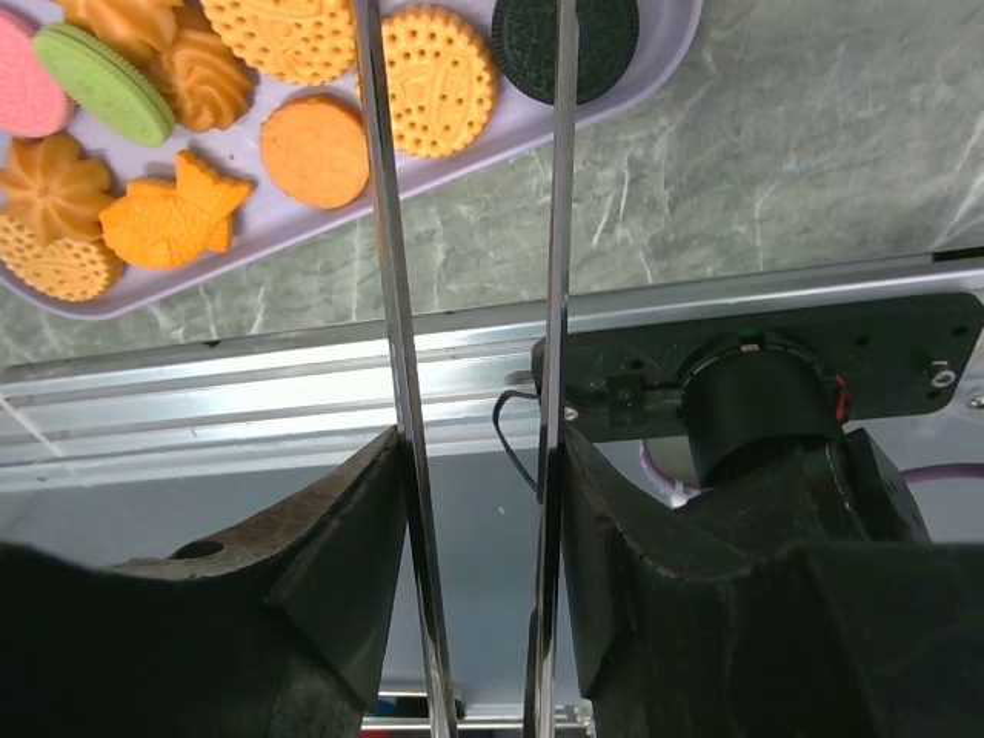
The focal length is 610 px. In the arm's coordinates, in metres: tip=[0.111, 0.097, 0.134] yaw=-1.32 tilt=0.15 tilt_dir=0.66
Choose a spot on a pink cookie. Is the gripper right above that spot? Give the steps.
Pink cookie: at (36, 108)
Where the gripper would land: (512, 199)
Gap right in the image ≈ -0.173 m
Gap up in the image ≈ 0.039 m
Image right, in the arm's axes = (cos(yaw), sin(yaw)) = (cos(-1.32), sin(-1.32)) = (0.248, -0.969)
Image up, in the arm's axes = (-sin(yaw), cos(yaw)) = (0.969, 0.248)
Move = gap right × image right + gap up × image up = -0.173 × (0.248, -0.969) + 0.039 × (0.969, 0.248) = (-0.005, 0.177) m
Target = tip + move = (0.111, 0.097) + (-0.005, 0.177) = (0.106, 0.274) m
Distance to move = √((-0.005)² + 0.177²) = 0.177 m
Lined up (within 0.02 m)? 0.177 ≥ 0.02, so no
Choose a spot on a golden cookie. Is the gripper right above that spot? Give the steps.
Golden cookie: at (69, 269)
Where the gripper would land: (512, 199)
Gap right in the image ≈ -0.192 m
Gap up in the image ≈ -0.027 m
Image right, in the arm's axes = (cos(yaw), sin(yaw)) = (cos(-1.32), sin(-1.32)) = (0.248, -0.969)
Image up, in the arm's axes = (-sin(yaw), cos(yaw)) = (0.969, 0.248)
Move = gap right × image right + gap up × image up = -0.192 × (0.248, -0.969) + (-0.027) × (0.969, 0.248) = (-0.074, 0.179) m
Target = tip + move = (0.111, 0.097) + (-0.074, 0.179) = (0.037, 0.276) m
Distance to move = √((-0.074)² + 0.179²) = 0.194 m
Lined up (within 0.02 m)? 0.194 ≥ 0.02, so no
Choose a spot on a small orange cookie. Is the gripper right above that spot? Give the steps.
Small orange cookie: at (312, 139)
Where the gripper would land: (512, 199)
Gap right in the image ≈ -0.072 m
Gap up in the image ≈ 0.029 m
Image right, in the arm's axes = (cos(yaw), sin(yaw)) = (cos(-1.32), sin(-1.32)) = (0.248, -0.969)
Image up, in the arm's axes = (-sin(yaw), cos(yaw)) = (0.969, 0.248)
Move = gap right × image right + gap up × image up = -0.072 × (0.248, -0.969) + 0.029 × (0.969, 0.248) = (0.010, 0.077) m
Target = tip + move = (0.111, 0.097) + (0.010, 0.077) = (0.121, 0.174) m
Distance to move = √(0.010² + 0.077²) = 0.078 m
Lined up (within 0.02 m)? 0.078 ≥ 0.02, so no
